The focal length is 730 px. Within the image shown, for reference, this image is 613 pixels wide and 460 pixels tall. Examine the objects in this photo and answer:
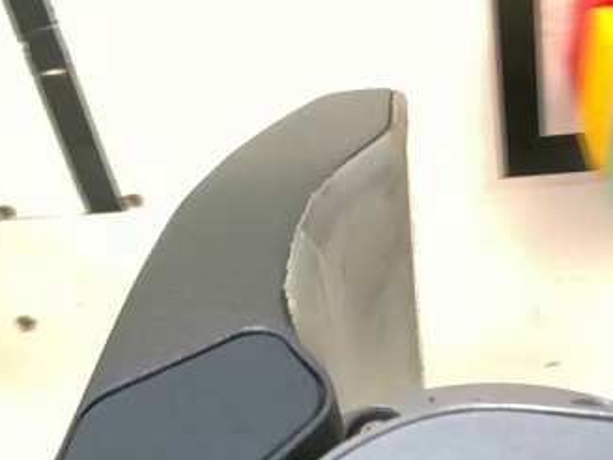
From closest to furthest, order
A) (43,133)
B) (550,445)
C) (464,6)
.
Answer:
(550,445) < (464,6) < (43,133)

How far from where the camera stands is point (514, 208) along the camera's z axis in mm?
307

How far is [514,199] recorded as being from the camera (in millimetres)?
304

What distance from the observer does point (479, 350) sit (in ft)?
1.162

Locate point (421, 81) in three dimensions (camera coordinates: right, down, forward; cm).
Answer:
(4.6, -5.9, 28.3)

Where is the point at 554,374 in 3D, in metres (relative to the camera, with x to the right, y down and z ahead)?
(0.122, 0.072, 0.354)

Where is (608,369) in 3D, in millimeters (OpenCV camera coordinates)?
(147, 68, 346)

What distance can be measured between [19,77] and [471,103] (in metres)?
0.188

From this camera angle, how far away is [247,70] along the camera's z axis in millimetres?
294

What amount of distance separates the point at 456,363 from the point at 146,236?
161 mm

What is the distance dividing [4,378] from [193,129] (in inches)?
7.77

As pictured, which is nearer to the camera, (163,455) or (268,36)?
(163,455)

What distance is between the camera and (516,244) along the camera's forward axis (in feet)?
1.039

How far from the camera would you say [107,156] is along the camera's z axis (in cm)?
32.9

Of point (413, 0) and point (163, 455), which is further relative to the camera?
point (413, 0)

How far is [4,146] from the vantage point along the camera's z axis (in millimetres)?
336

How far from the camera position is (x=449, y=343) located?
0.354 meters

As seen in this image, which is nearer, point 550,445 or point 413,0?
point 550,445

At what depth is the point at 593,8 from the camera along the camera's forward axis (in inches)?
8.83

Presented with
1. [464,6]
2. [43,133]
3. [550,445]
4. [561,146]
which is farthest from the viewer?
[43,133]

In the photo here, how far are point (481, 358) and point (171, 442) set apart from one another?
1.007 ft

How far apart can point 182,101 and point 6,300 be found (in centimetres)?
15.4

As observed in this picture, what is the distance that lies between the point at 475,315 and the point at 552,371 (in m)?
0.051
